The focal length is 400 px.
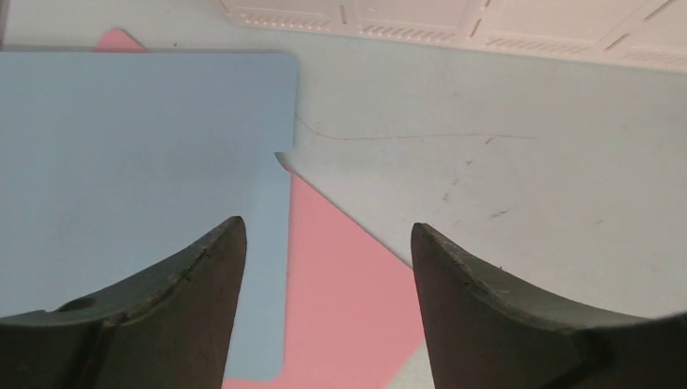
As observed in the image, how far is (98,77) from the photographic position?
28.0 cm

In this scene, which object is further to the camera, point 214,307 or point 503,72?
point 503,72

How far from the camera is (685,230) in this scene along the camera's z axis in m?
0.250

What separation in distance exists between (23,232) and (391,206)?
10.19 inches

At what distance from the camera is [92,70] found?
0.921 feet

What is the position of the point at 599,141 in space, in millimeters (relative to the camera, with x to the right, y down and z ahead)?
(162, -34, 259)

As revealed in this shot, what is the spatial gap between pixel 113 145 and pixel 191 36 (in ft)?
0.315

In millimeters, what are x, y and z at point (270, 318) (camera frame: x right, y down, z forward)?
(-48, 81, 264)

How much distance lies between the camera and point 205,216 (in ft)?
0.890

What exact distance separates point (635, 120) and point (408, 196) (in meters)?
0.151

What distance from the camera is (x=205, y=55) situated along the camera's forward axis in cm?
27.7

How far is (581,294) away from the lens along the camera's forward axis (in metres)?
0.252

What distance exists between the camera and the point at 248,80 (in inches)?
10.77

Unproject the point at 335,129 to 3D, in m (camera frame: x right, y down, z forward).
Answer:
(-0.005, -0.044, 0.273)

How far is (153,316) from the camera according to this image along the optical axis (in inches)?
2.98

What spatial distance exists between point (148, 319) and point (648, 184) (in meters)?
0.290

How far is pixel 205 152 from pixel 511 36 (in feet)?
0.691

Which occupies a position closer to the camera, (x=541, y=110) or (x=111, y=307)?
(x=111, y=307)

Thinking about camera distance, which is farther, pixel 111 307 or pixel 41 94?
pixel 41 94

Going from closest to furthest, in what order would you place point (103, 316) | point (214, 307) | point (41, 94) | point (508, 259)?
point (103, 316)
point (214, 307)
point (508, 259)
point (41, 94)

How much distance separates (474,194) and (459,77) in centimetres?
7.8

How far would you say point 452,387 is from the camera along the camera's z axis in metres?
0.107

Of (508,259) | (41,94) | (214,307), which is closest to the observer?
(214,307)
